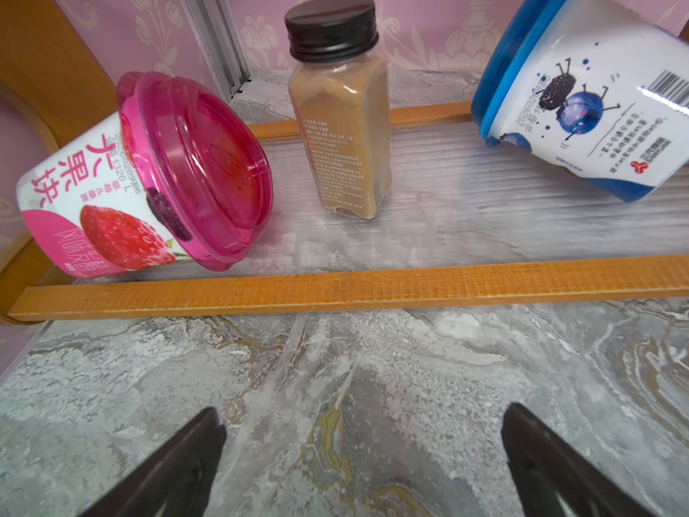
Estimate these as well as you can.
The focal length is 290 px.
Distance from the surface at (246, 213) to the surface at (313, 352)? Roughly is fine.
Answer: Straight line: 3 in.
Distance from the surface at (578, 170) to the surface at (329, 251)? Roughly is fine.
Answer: Straight line: 6 in.
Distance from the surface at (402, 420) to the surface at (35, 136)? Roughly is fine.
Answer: Straight line: 12 in.
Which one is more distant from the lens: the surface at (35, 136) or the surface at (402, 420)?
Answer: It's the surface at (35, 136).
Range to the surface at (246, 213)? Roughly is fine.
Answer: About 7 in.
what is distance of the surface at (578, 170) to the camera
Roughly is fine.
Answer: About 7 in from the camera.
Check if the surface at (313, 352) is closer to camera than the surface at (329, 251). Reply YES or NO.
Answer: YES
